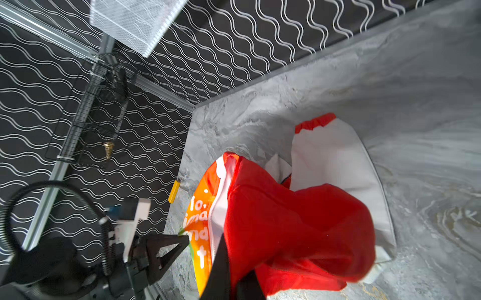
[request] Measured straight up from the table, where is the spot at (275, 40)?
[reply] 6.4 centimetres
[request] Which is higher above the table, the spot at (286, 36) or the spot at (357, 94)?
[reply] the spot at (286, 36)
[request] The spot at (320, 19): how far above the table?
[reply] 5.3 centimetres
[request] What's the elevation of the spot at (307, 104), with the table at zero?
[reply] 0.0 centimetres
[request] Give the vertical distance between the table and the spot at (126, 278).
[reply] 24.1 centimetres
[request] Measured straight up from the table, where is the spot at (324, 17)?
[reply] 5.2 centimetres
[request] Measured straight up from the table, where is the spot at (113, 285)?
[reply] 25.5 centimetres
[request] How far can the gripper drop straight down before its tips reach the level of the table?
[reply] 27.6 centimetres
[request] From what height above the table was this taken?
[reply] 35.0 centimetres
